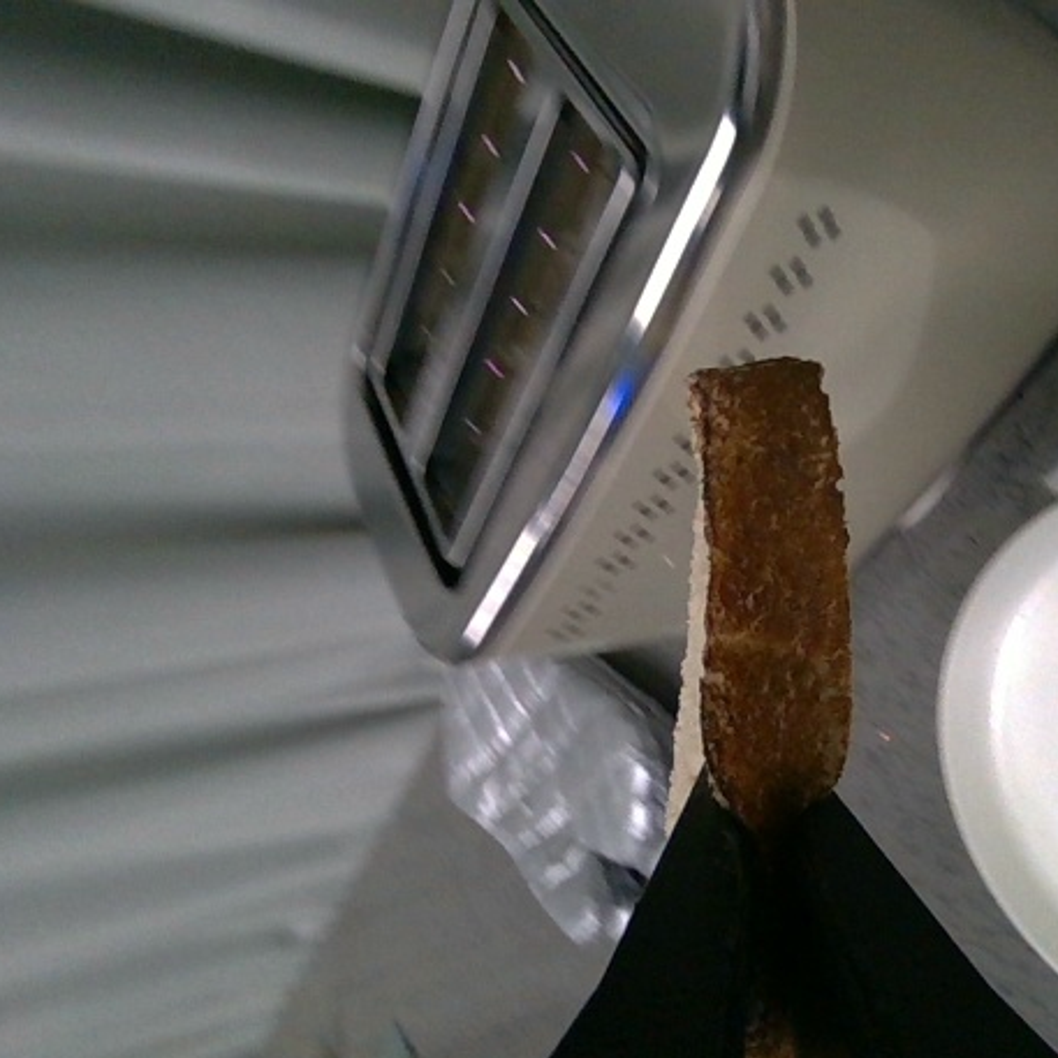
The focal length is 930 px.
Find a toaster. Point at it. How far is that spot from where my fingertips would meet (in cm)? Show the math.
Where the fingertips would meet: pixel (726, 774), depth ≈ 10.0 cm
Toaster: pixel (656, 190), depth ≈ 20.8 cm
Forward = object depth - fingertip depth = 20.8 - 10.0 = 10.8 cm
Right of the fingertips ≈ -0.7 cm
Down from the fingertips ≈ -10.8 cm
Total distance = √(forward² + right² + down²) = √(10.8² + (-0.7)² + (-10.8)²) = 15.3 cm
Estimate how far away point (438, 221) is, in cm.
31.2
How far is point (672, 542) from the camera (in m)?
0.296
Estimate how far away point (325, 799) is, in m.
0.730
